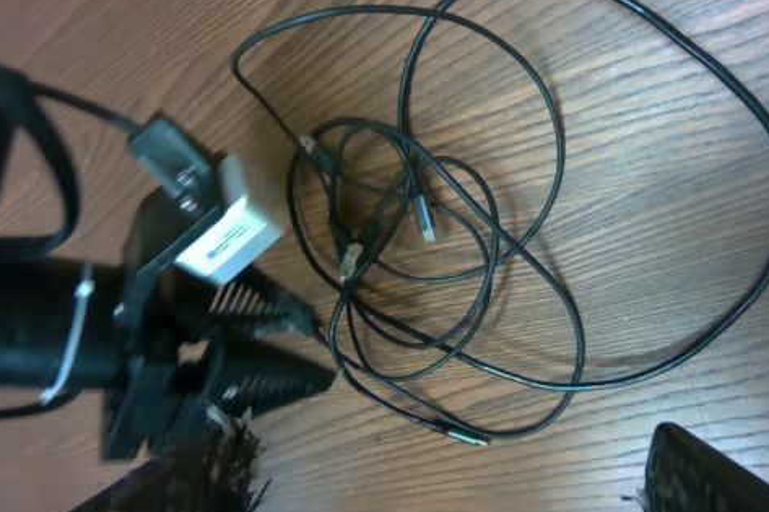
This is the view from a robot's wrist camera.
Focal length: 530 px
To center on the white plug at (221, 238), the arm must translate left.
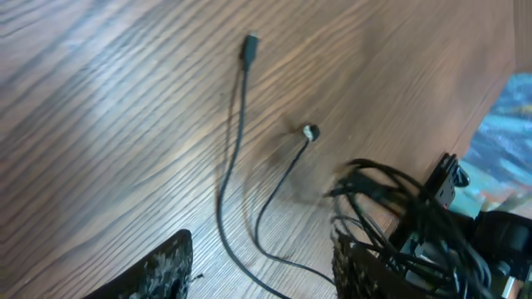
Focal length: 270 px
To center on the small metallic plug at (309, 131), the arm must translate right.
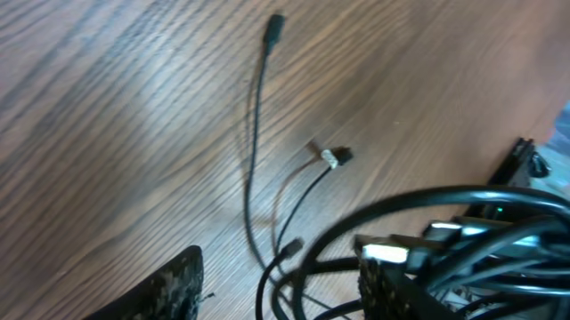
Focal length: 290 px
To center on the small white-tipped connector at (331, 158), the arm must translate right.
